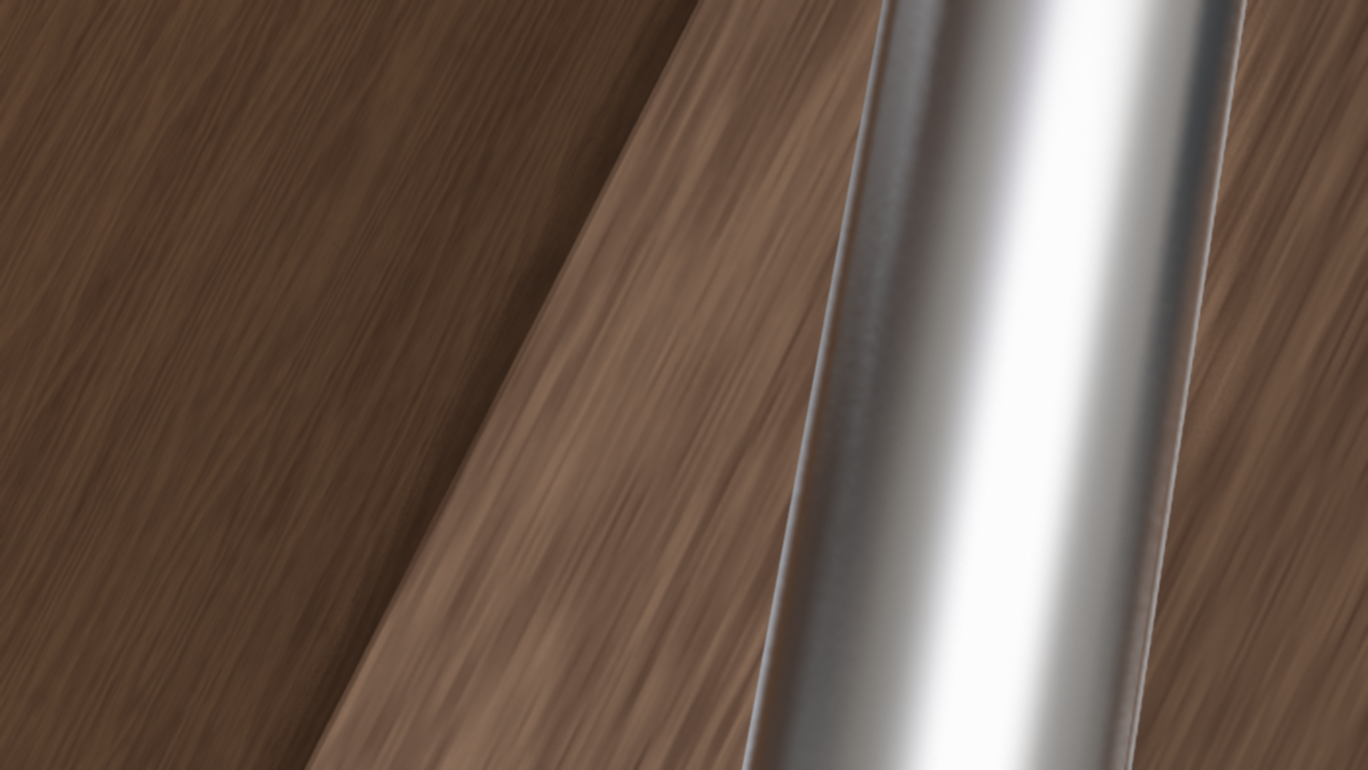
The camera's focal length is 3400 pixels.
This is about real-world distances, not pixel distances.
distance the point at (83, 286) to the point at (311, 503) ... 6.7 inches.
depth at the point at (830, 263) ... 42.9 inches.
range the point at (793, 353) to the point at (830, 263) ... 1.2 inches.
closest to lens, the point at (956, 197) or the point at (83, 286) ... The point at (956, 197).
distance from camera to the point at (1132, 636) ... 23.4 inches.
